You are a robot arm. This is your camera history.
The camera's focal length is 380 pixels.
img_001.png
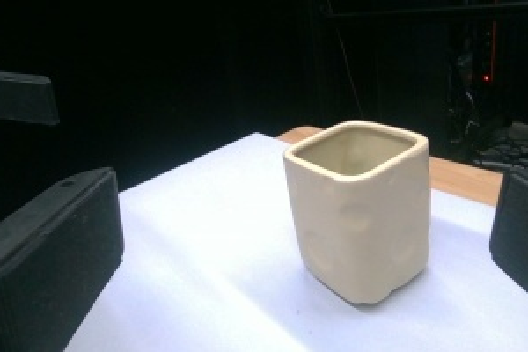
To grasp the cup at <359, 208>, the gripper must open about 9.6 cm.
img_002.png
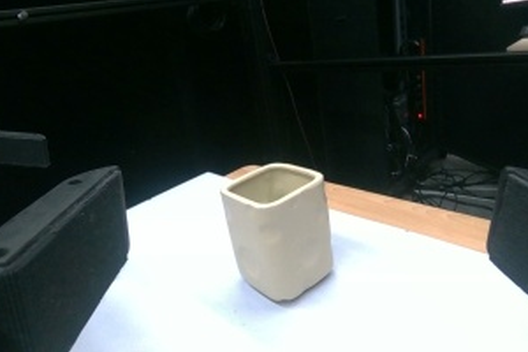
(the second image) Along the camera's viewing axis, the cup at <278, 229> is 33.1 cm out.
